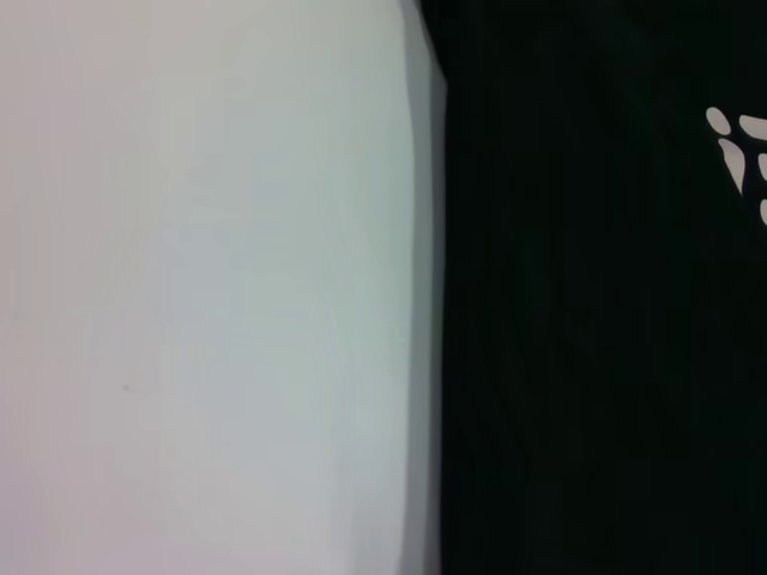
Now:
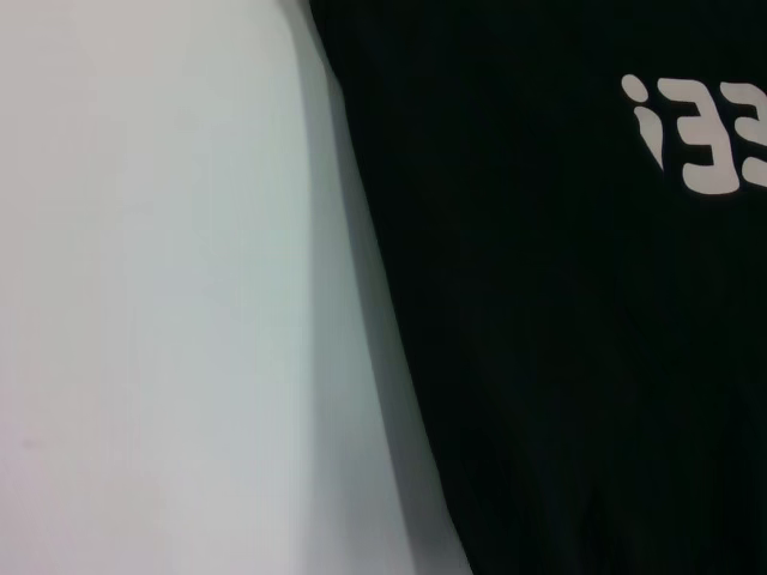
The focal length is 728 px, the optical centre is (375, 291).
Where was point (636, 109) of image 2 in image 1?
[720, 140]
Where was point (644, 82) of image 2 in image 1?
[727, 116]
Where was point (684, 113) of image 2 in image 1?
[764, 150]
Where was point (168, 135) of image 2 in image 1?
[276, 107]
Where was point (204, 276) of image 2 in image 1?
[299, 248]
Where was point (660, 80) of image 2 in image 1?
[742, 118]
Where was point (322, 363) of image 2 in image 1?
[404, 349]
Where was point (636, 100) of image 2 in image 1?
[720, 132]
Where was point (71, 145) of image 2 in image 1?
[185, 104]
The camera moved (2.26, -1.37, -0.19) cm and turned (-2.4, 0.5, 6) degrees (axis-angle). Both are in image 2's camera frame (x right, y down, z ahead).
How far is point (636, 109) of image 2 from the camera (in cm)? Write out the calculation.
Same point in image 1: (720, 140)
Lens distortion: small
With the camera's turn undone = (720, 140) rotated by (2.4, -0.5, -6) degrees = (697, 73)
Parallax in x = 697 - 636 = 61 px
Pixels from centre = 697 - 375 = 322 px
Depth = (focal length * move right - pixels from centre * move ahead) / parallax = (728 * 2.26 - 322 * (-0.19)) / 61 = (1645.28 - (-61.18)) / 61 = 1706.46 / 61 = 28.0 cm
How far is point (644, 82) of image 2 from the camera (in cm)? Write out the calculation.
Same point in image 1: (727, 116)
Lens distortion: small
With the camera's turn undone = (727, 116) rotated by (2.4, -0.5, -6) degrees = (701, 48)
Parallax in x = 701 - 644 = 57 px
Pixels from centre = 701 - 375 = 326 px
Depth = (focal length * move right - pixels from centre * move ahead) / parallax = (728 * 2.26 - 326 * (-0.19)) / 57 = (1645.28 - (-61.94)) / 57 = 1707.22 / 57 = 30.0 cm
